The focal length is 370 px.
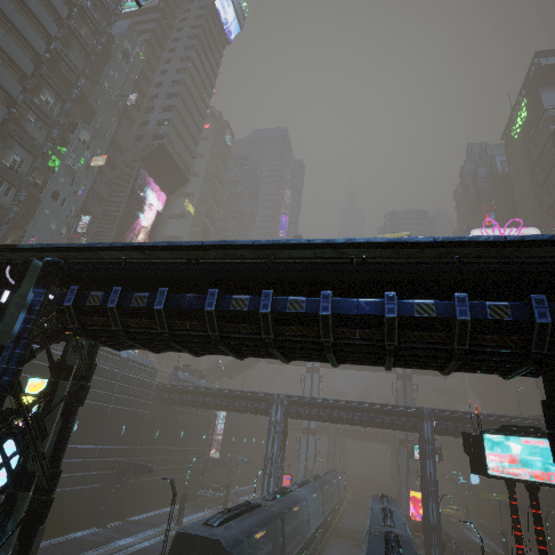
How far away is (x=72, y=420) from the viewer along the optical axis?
1121cm

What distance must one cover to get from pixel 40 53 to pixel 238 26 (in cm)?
5292

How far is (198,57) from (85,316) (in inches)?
2675

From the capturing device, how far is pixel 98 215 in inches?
1940

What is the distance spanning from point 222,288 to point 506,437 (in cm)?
1197

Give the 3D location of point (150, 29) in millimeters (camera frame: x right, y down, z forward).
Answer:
(-22010, -42871, 60117)

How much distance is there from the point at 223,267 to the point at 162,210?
54316 millimetres

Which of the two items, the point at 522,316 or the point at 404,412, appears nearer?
the point at 522,316

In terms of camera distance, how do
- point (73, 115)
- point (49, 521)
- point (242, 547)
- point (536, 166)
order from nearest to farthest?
point (242, 547)
point (49, 521)
point (73, 115)
point (536, 166)

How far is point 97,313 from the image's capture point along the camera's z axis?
9.62m

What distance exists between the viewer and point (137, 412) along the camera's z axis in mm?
36113

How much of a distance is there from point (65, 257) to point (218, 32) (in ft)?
258

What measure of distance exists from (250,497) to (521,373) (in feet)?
190

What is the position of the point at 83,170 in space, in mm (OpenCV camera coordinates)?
(-24086, -13368, 44449)

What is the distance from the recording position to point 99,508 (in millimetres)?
31937

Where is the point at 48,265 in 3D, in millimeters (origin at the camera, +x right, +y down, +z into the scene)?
(-6541, -375, 10381)

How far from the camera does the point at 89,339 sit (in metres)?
10.3

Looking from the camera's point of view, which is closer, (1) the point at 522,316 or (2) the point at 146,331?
(1) the point at 522,316

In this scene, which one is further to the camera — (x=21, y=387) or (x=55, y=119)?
(x=55, y=119)

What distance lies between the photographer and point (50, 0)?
35478mm

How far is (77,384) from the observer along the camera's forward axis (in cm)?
1146

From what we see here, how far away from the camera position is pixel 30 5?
3336 centimetres

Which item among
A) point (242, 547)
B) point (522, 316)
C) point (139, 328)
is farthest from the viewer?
point (242, 547)
